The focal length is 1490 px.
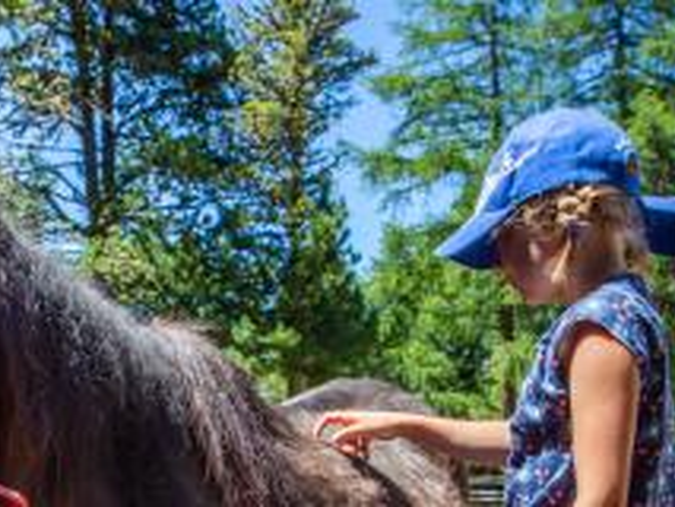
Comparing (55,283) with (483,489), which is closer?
(55,283)

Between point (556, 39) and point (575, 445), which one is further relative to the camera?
point (556, 39)

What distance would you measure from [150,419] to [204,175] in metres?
14.9

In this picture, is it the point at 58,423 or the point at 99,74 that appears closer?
the point at 58,423

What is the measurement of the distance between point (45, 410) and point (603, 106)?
17633mm

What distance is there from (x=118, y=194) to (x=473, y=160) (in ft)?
16.0

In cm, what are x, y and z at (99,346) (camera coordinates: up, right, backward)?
(-13, -34, -208)

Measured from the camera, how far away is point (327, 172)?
18052mm

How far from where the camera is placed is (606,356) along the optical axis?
1.97 metres

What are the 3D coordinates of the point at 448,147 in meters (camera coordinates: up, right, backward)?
(1.35, 1.39, -19.15)

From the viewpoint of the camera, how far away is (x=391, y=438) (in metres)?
3.01

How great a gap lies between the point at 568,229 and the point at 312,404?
1780mm

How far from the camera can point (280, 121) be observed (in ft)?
57.3

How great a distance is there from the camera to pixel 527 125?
2.18 meters

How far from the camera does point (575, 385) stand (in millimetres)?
2001

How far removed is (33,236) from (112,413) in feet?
0.94

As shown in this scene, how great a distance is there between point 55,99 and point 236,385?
1408 centimetres

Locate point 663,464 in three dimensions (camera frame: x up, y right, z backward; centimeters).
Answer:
(-31, 47, -223)

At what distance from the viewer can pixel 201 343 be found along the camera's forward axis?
8.39ft

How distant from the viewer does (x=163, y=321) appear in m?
2.68

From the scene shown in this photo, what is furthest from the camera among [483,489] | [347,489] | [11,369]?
[483,489]

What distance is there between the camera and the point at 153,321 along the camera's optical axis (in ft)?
8.48

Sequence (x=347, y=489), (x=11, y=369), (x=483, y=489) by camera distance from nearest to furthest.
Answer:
(x=11, y=369) < (x=347, y=489) < (x=483, y=489)
